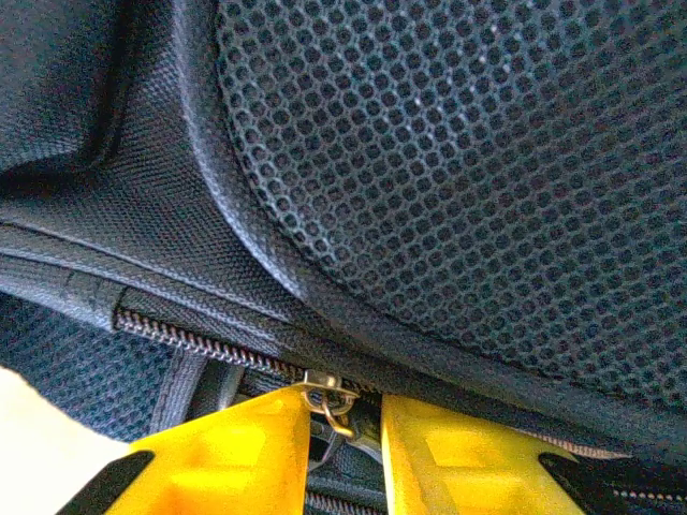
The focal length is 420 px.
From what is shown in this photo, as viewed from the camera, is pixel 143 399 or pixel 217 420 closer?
pixel 217 420

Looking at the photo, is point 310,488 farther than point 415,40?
Yes

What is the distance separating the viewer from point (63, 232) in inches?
3.12

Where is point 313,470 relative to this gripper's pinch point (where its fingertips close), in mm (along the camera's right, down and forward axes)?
(-8, 18, 8)

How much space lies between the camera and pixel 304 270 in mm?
74

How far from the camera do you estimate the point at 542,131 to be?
0.220 ft

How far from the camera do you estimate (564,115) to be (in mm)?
66

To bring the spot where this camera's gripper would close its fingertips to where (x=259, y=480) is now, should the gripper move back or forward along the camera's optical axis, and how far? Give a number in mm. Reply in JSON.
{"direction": "back", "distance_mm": 36}

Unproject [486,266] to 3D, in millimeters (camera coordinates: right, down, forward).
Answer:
(25, 2, 73)

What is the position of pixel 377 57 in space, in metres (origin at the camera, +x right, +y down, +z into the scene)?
(0.006, -0.032, 0.068)

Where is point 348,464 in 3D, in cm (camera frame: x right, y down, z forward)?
(0.2, 5.0, 10.1)

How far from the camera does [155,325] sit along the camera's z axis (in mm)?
80

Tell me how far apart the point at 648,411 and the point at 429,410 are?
0.118ft

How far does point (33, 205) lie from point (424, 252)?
0.074 metres

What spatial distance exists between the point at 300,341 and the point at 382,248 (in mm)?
24

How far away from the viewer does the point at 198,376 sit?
0.095 metres

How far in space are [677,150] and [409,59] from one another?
0.043 meters

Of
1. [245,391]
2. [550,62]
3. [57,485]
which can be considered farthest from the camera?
[57,485]

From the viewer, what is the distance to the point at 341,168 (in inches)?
2.84

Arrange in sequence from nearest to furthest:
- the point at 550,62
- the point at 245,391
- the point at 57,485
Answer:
the point at 550,62 < the point at 245,391 < the point at 57,485

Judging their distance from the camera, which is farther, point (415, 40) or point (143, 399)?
point (143, 399)

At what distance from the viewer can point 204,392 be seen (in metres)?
0.098

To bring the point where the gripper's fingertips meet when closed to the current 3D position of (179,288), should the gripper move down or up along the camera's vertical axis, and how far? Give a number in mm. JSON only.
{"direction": "up", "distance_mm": 28}

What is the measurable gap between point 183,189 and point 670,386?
9.5 cm

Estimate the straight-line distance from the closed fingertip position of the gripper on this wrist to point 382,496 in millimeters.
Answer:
28

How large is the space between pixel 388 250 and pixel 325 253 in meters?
0.011

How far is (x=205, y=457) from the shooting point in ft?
0.230
